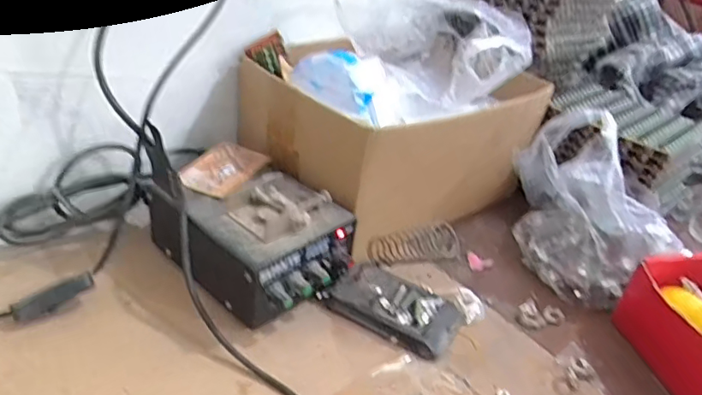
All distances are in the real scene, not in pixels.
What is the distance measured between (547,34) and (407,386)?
1.443ft

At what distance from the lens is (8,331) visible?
418mm

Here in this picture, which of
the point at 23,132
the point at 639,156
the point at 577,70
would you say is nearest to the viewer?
the point at 23,132

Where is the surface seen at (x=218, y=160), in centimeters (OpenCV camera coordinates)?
(-12.6, -3.6, 52.8)

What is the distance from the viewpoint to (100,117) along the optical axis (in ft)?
1.66

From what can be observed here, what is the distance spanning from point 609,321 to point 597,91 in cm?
31.9

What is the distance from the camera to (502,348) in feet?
1.54

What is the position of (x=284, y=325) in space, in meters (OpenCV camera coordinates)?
(-0.055, 0.107, 0.461)

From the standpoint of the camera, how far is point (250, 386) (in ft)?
1.32

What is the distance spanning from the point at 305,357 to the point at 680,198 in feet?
1.71

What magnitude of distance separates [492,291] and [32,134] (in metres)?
0.44

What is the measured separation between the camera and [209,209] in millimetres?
457

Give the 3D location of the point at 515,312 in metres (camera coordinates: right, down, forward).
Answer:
(0.151, 0.106, 0.507)

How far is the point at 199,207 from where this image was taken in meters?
0.46

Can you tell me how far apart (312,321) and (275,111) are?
0.20 m

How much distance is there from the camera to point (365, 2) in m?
0.60

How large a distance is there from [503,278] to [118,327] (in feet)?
1.17

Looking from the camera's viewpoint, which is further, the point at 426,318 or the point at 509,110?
the point at 509,110

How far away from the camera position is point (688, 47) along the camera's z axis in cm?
86.2

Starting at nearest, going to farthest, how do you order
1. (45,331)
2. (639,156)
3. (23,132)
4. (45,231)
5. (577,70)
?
1. (45,331)
2. (23,132)
3. (45,231)
4. (639,156)
5. (577,70)

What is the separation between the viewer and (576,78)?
739 millimetres

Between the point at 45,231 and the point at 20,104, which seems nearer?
the point at 20,104

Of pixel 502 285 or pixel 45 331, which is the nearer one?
pixel 45 331
